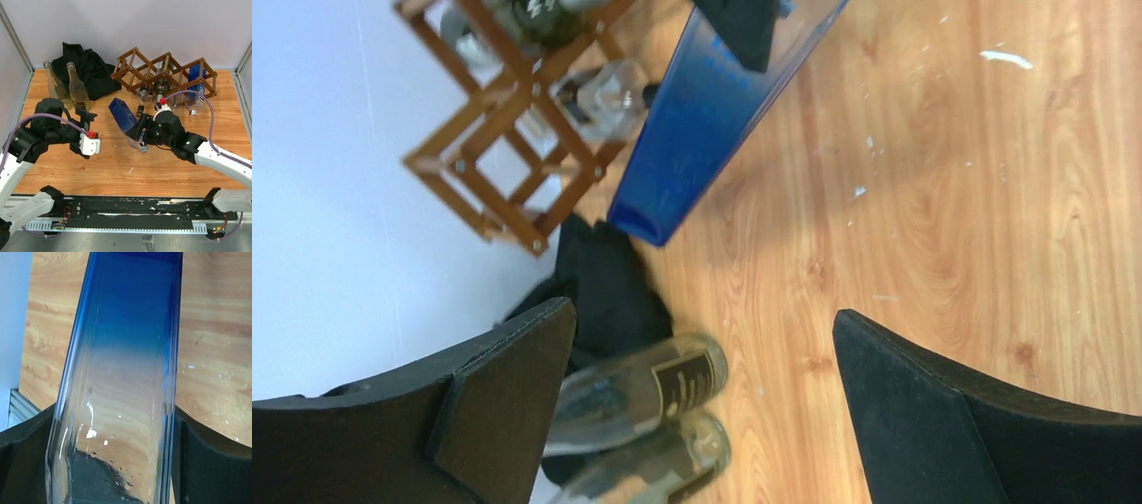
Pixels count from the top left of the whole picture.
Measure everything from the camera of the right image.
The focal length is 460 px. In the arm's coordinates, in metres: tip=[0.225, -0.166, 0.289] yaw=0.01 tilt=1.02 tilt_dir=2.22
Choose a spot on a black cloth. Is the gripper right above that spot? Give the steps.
Black cloth: at (602, 284)
Where the gripper would land: (955, 253)
Gap right in the image ≈ -0.354 m
Gap up in the image ≈ -0.064 m
Image right, in the arm's axes = (cos(yaw), sin(yaw)) = (cos(0.01), sin(0.01)) = (1.000, 0.010)
Image up, in the arm's axes = (-sin(yaw), cos(yaw)) = (-0.010, 1.000)
Move = gap right × image right + gap up × image up = -0.354 × (1.000, 0.010) + (-0.064) × (-0.010, 1.000) = (-0.353, -0.068) m
New position = tip + move = (0.225, -0.166) + (-0.353, -0.068) = (-0.128, -0.234) m
Length of the move = √((-0.353)² + (-0.068)²) = 0.359 m
Lined up (within 0.02 m)? 0.359 ≥ 0.02, so no
